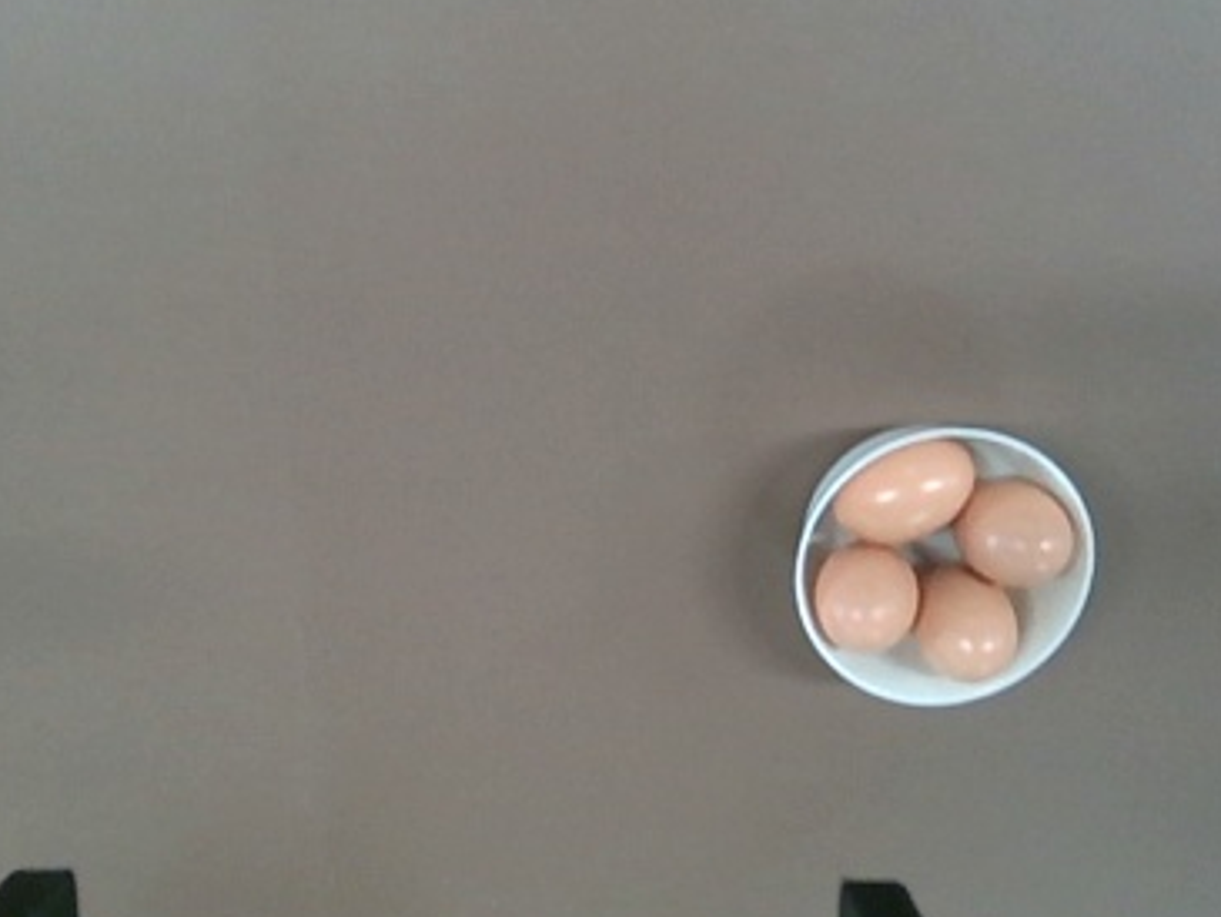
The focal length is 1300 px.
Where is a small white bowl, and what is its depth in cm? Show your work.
Location: (891, 677)
Edge pixels: (797, 565), (1092, 565)
Size in pixels = 1092 - 797 = 295 px
True size ~ 11.6 cm
Distance from the camera = focal length * true size / size in pixels = 1300 * 11.6 / 295 = 51.1 cm
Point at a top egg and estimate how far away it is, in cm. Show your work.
Location: (904, 493)
Edge pixels: (844, 525), (972, 461)
Size in pixels = sqrt((972 - 844)**2 + (525 - 461)**2) = 143 px
True size ~ 5.6 cm
Distance from the camera = focal length * true size / size in pixels = 1300 * 5.6 / 143 = 50.9 cm
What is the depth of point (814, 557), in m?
0.545
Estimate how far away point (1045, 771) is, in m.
0.594
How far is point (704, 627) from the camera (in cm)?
57.2
